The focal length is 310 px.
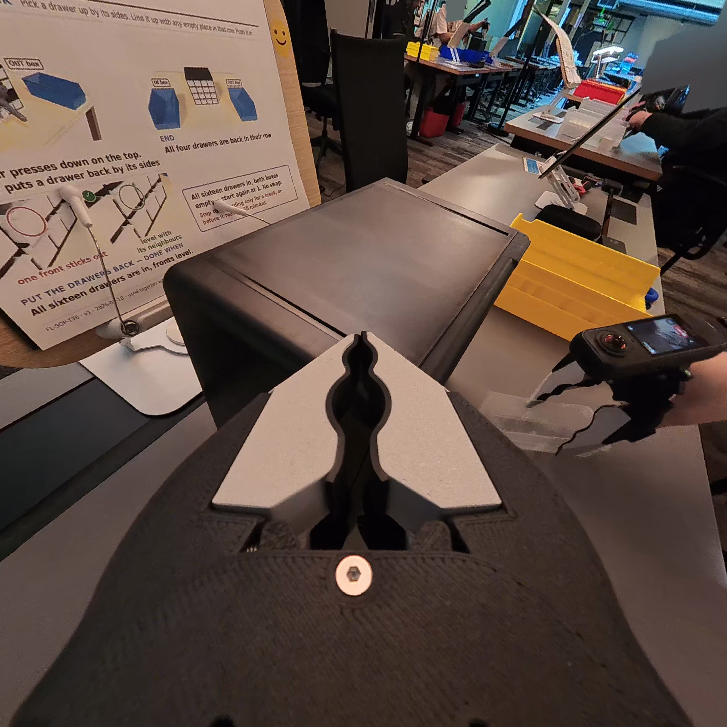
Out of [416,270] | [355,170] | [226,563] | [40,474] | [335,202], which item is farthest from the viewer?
[355,170]

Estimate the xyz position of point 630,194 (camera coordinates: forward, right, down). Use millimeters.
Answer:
(1397, 1223, -776)

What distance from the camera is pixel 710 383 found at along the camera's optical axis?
10.70 inches

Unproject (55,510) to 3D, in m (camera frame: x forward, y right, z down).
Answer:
(0.264, -0.267, 0.128)

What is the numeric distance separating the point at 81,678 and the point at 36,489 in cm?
34.6

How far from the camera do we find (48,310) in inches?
7.86

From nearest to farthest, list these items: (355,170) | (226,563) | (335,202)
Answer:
(226,563)
(335,202)
(355,170)

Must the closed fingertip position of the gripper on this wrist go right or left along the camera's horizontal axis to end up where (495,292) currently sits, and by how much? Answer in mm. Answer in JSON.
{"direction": "right", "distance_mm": 94}

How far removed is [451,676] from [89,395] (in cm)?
43.0

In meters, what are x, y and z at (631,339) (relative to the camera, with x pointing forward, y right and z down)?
(0.253, 0.222, -0.020)

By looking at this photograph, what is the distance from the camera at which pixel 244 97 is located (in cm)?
27.3

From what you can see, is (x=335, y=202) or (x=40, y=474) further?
(x=40, y=474)

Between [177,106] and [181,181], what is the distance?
5.1cm

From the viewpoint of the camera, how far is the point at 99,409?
327mm

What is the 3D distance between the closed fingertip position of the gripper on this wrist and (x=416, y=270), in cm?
8.4

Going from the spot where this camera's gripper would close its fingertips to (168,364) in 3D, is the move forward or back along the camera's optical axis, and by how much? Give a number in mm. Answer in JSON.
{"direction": "forward", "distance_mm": 221}

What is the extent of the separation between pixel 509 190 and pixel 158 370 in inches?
51.28

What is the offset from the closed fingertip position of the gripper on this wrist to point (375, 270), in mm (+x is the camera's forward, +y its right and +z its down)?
(48, 8, -47)

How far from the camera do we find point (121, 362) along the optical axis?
363 mm

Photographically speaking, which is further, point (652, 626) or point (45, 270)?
point (652, 626)

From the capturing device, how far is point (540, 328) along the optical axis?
56.2 cm

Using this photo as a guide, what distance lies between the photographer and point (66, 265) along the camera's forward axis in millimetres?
203

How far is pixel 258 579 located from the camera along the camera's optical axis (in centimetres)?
5.0

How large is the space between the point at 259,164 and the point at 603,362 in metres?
0.357

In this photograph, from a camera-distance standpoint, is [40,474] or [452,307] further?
[40,474]

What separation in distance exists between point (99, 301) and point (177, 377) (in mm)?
161

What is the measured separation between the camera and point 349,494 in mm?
207
